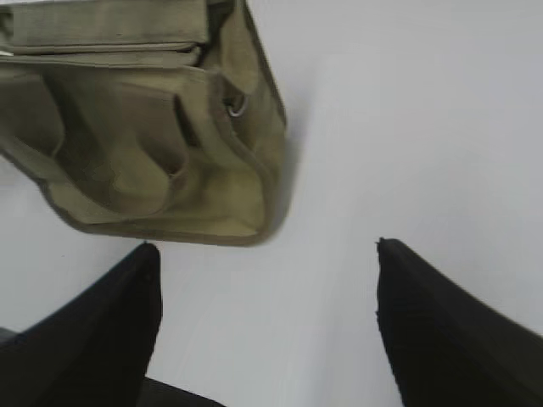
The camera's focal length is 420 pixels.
- Sideways distance, fingertips to the bag seen at <153, 127>? (Unit: millimetres) A rough figure will do. Reply in plain English.
- The sideways correction needed to align the end effector with the bag seen at <153, 127> is 83 mm left.
- Measured only along the gripper's pointing direction, how far away from the fingertips is the bag seen at <153, 127>? (Unit: millimetres) A rough figure will do. Reply in plain English.
- The axial distance from the jaws to the bag seen at <153, 127> is 208 mm.
